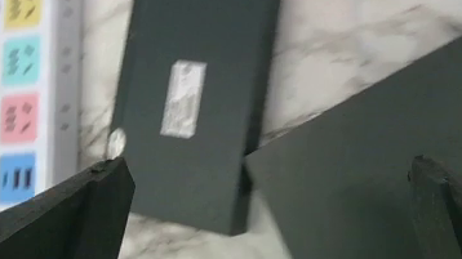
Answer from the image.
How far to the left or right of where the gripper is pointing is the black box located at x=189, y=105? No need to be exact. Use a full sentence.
Lining my fingers up with the black box located at x=189, y=105 takes a sideways move of 0.05 m left.
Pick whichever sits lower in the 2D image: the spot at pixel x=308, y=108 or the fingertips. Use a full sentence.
In the 2D image, the fingertips appear lower than the spot at pixel x=308, y=108.
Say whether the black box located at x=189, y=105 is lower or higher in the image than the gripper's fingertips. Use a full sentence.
In the image, the black box located at x=189, y=105 appears higher than the gripper's fingertips.
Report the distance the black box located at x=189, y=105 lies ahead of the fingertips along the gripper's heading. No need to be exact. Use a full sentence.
Along where the gripper points, the separation between its tips and the black box located at x=189, y=105 is 0.12 m.
